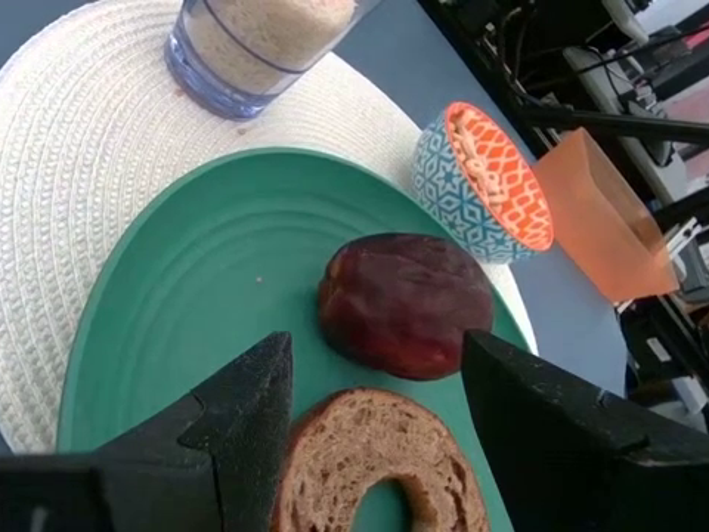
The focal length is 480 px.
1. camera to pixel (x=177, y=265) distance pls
17.8 cm
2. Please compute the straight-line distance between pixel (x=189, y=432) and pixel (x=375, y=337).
14.6 cm
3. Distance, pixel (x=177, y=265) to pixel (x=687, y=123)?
64.4 cm
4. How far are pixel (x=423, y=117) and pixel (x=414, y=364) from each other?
30.4 cm
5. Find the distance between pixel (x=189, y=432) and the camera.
6.2 cm
